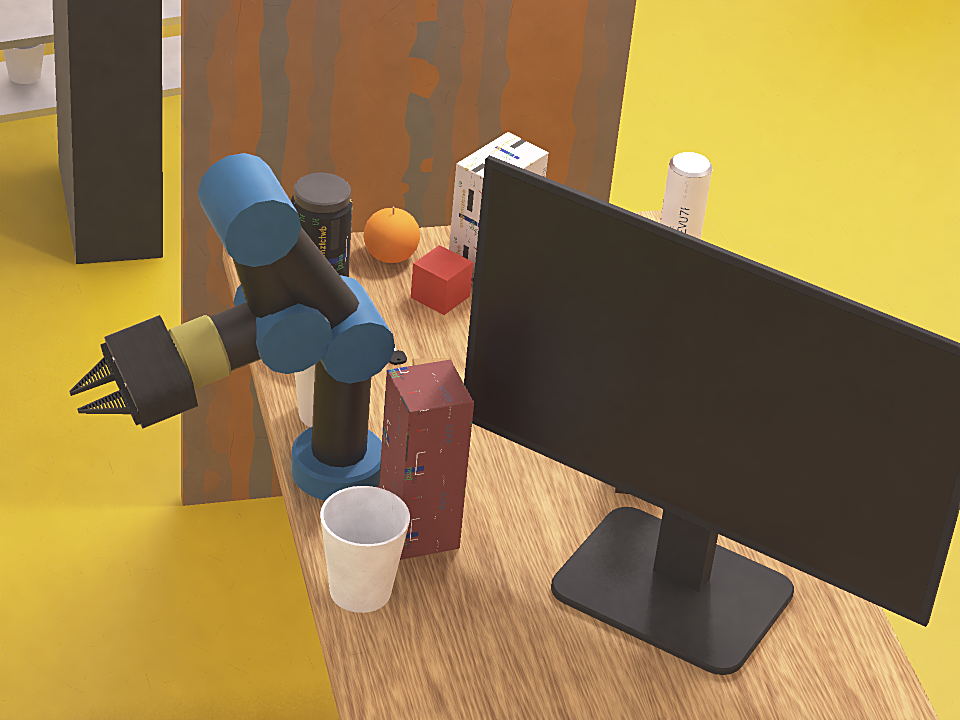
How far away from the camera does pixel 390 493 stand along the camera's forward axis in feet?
7.950

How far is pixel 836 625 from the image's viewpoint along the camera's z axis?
2475mm

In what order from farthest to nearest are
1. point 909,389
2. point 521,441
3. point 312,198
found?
point 312,198
point 521,441
point 909,389

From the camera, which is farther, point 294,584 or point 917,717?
point 294,584

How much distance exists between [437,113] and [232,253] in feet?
3.171

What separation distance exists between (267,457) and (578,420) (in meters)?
1.181

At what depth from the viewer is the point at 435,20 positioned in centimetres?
312.9

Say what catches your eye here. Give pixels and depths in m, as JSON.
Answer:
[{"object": "can", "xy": [686, 193], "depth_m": 2.893}, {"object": "box", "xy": [427, 452], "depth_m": 2.417}]

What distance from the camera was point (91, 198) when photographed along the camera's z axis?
392.7 centimetres

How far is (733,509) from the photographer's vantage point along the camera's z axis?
7.821ft

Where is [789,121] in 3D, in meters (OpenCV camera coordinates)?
(0.591, -0.455, 4.538)

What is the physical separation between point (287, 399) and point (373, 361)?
25.9 cm

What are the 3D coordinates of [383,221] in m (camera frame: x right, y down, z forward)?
(-0.117, -0.168, 2.876)

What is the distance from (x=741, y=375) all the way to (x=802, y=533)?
18.2 centimetres

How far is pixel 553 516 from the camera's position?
2573 mm

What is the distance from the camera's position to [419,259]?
111.67 inches

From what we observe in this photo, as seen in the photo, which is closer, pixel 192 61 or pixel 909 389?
pixel 909 389

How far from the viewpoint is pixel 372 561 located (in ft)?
7.800
